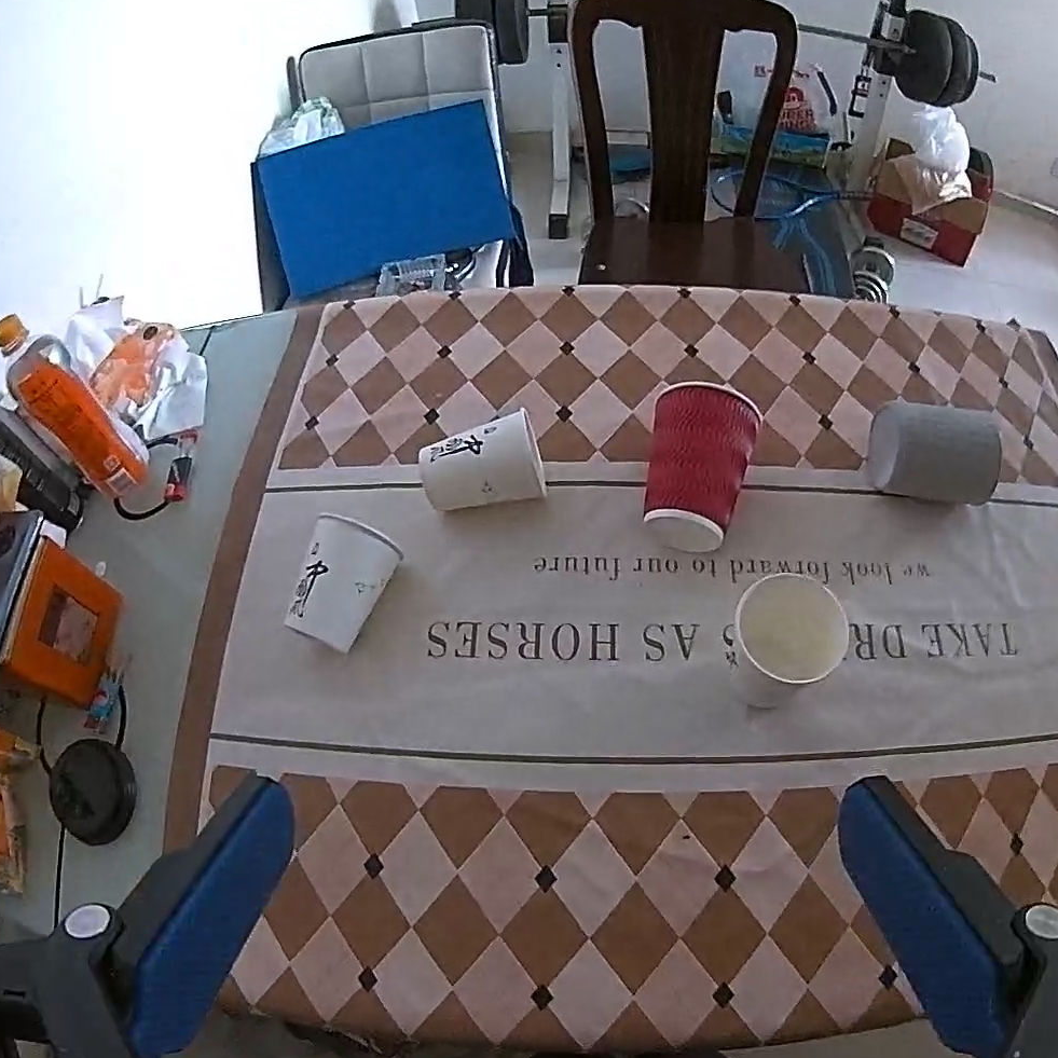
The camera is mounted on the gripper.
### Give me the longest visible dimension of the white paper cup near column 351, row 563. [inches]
It's about 3.6 in long.

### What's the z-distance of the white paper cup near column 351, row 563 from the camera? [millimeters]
It's roughly 466 mm from the lens.

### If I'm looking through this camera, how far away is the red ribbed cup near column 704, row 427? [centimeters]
The red ribbed cup near column 704, row 427 sits about 48.1 cm away.

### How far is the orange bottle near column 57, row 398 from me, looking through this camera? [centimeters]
The camera is 44.2 cm from the orange bottle near column 57, row 398.

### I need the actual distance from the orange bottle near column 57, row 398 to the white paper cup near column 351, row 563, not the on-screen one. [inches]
Approximately 12.9 in.

